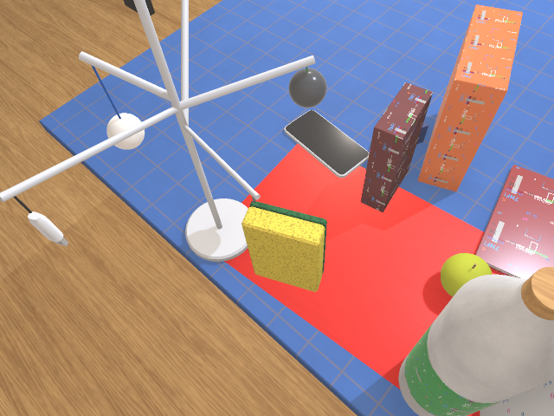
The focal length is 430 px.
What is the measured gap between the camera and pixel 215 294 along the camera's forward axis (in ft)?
4.55

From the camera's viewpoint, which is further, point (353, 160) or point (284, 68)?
point (353, 160)

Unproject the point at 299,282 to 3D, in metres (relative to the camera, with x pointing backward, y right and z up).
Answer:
(-0.445, 0.024, -0.077)

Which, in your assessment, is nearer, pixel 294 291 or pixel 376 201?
pixel 294 291

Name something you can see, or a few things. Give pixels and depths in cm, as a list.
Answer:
- plug (47, 228): 36.4 cm
- phone (326, 143): 73.7 cm
- box (472, 95): 52.5 cm
- sponge (286, 244): 38.3 cm

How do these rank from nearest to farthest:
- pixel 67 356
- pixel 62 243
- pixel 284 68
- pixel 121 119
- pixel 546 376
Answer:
pixel 546 376 < pixel 62 243 < pixel 284 68 < pixel 121 119 < pixel 67 356

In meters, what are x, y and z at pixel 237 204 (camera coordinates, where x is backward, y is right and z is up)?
(-0.675, -0.062, 0.006)

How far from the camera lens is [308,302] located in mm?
596

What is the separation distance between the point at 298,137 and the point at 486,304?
0.49 m

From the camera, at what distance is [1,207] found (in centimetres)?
163.1

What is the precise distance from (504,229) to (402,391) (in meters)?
0.28

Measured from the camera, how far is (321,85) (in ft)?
1.53

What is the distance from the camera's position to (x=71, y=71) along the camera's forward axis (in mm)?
2033

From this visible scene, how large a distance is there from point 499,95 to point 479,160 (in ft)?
0.71

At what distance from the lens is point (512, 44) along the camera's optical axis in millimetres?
543

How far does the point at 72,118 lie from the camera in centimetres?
82.2

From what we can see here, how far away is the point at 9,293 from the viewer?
143.7 centimetres

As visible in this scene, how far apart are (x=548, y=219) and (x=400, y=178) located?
0.22 metres
